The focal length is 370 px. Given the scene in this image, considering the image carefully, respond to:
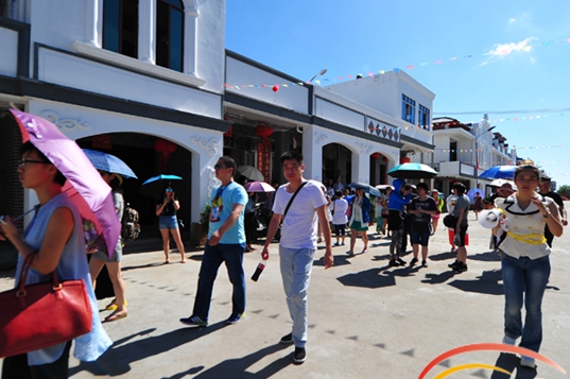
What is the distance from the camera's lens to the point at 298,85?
41.7 ft

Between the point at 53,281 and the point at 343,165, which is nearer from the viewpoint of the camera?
the point at 53,281

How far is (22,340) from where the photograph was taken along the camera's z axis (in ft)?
5.22

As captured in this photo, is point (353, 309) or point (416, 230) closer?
point (353, 309)

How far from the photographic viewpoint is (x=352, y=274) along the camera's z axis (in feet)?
21.4

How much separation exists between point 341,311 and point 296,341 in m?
1.37

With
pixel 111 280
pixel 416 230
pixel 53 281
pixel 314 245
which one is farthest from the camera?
pixel 416 230

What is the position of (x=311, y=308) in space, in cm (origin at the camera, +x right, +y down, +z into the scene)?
(33, 147, 461)

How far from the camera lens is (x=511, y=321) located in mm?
3299

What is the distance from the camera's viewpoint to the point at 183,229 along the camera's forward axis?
9735 mm

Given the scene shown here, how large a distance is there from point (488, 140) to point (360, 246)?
38751 millimetres

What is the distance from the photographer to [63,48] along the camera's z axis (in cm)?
718

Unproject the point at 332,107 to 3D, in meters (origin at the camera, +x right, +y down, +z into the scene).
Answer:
(1.85, -3.17, 14.46)

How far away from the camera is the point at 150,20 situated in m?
8.41

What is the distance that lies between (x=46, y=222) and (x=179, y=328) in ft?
8.37

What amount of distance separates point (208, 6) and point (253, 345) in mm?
8919

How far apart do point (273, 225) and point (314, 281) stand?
2497 mm

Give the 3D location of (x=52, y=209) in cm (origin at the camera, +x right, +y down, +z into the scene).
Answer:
(-110, 9, 175)

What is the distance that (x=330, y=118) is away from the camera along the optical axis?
14.3 m

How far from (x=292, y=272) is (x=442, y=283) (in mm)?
3631

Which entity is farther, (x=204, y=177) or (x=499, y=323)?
(x=204, y=177)

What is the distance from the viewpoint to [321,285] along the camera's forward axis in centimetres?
570

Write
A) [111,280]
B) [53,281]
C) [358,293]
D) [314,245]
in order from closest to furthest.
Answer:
[53,281]
[314,245]
[111,280]
[358,293]
